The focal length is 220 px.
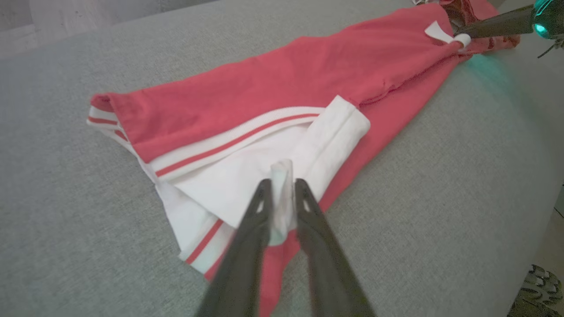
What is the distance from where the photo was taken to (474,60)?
315 millimetres

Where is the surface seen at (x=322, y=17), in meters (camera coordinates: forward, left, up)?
(0.297, -0.057, 0.212)

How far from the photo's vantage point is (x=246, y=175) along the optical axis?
137 millimetres

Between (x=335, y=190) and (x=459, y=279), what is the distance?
0.408 ft

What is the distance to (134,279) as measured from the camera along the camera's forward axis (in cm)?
12.7

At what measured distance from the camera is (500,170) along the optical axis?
0.226m

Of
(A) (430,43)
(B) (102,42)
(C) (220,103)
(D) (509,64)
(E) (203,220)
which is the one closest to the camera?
(E) (203,220)

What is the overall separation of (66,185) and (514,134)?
466 millimetres

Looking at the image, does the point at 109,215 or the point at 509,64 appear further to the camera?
the point at 509,64

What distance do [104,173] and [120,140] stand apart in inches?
1.06

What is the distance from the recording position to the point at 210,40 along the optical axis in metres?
0.240

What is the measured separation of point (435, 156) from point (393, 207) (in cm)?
8.1

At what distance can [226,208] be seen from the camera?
128 mm

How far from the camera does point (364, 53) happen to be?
0.707 ft

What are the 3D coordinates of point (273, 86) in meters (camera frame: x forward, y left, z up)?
(0.178, 0.007, 0.067)

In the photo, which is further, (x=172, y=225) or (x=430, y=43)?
(x=430, y=43)

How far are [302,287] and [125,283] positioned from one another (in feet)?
0.358

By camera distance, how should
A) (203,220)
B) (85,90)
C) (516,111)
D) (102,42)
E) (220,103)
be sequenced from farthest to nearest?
(516,111)
(102,42)
(85,90)
(220,103)
(203,220)

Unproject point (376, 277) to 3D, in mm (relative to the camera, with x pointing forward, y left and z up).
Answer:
(152, -68, -79)

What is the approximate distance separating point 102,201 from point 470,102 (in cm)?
39.4

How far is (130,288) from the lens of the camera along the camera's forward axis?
4.90 inches

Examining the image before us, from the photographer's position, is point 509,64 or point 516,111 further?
point 509,64

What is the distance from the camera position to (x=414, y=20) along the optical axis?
0.262m
